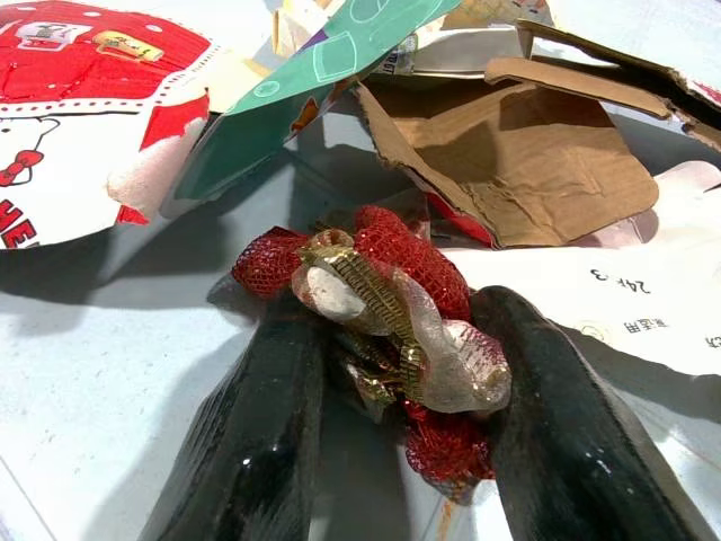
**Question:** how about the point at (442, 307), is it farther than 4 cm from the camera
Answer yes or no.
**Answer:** yes

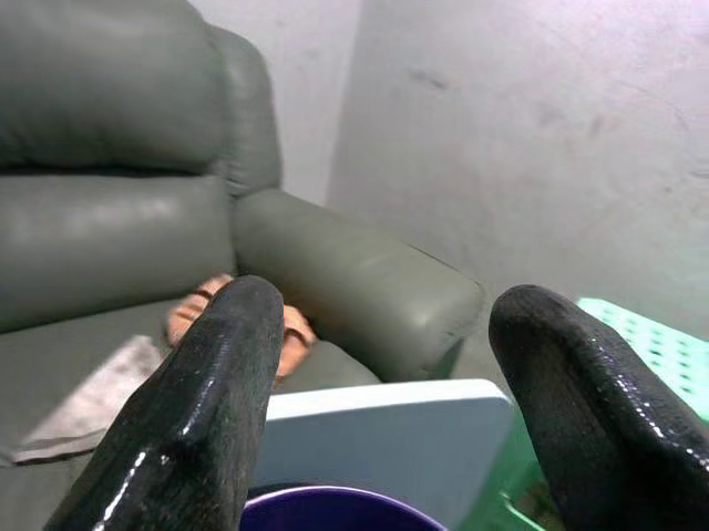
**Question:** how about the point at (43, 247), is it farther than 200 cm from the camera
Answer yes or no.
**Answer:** no

